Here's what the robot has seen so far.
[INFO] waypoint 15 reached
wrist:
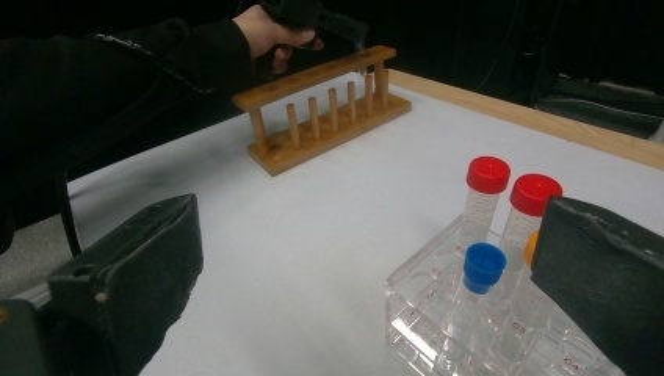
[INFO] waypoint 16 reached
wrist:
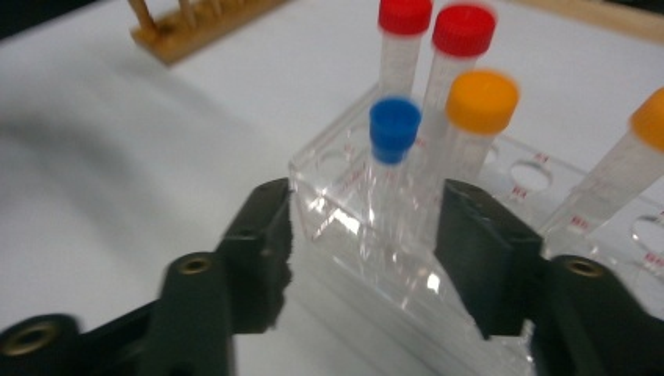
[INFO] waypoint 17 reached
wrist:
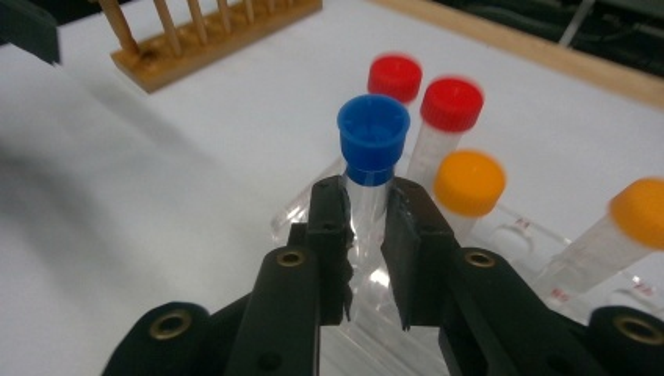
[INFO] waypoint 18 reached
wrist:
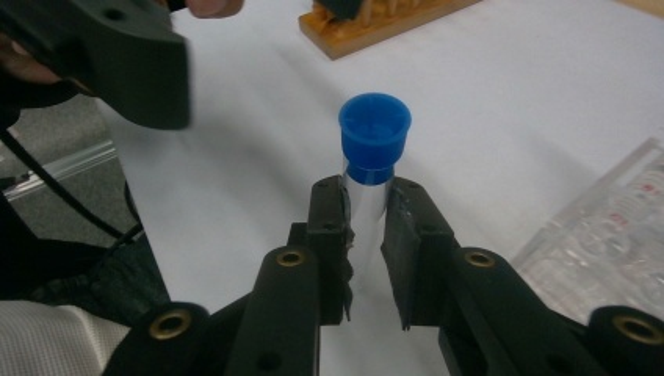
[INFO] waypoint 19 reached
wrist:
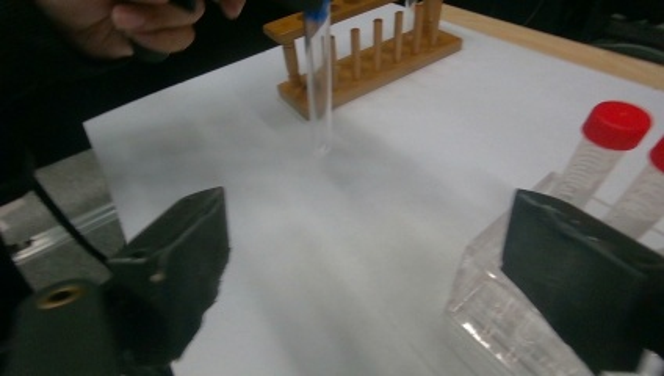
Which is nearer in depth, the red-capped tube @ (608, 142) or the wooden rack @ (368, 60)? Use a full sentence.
Of the red-capped tube @ (608, 142) and the wooden rack @ (368, 60), the shallower in depth is the red-capped tube.

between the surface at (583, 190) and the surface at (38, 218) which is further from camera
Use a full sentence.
Between the surface at (583, 190) and the surface at (38, 218), the object deeper in the scene is the surface at (38, 218).

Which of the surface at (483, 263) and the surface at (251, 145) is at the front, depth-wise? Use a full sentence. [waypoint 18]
Comparing the surface at (483, 263) with the surface at (251, 145), the nearer to the camera is the surface at (483, 263).

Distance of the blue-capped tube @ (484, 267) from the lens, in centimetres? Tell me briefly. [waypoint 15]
Measured from the camera, the blue-capped tube @ (484, 267) is 14.4cm away.

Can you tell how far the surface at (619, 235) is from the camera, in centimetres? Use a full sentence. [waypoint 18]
Seen from the camera, the surface at (619, 235) lies at a depth of 13.4cm.

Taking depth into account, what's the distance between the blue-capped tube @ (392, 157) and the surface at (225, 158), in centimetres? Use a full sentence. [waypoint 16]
The direct distance between the blue-capped tube @ (392, 157) and the surface at (225, 158) works out to 17.4cm.

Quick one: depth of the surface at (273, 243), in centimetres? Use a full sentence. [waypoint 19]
The camera sees the surface at (273, 243) at a depth of 26.4cm.

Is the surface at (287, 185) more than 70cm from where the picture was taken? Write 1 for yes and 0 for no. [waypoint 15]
0

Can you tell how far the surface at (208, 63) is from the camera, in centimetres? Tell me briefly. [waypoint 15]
The camera is separated from the surface at (208, 63) by 35.3cm.

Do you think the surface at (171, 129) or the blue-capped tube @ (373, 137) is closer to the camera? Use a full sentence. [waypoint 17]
When the surface at (171, 129) and the blue-capped tube @ (373, 137) are compared by distance to the camera, the closer is the blue-capped tube @ (373, 137).

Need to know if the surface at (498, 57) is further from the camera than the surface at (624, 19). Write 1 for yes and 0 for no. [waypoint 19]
0

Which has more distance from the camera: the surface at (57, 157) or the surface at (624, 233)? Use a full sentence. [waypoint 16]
Looking at the surface at (624, 233) and the surface at (57, 157), the one further back is the surface at (57, 157).

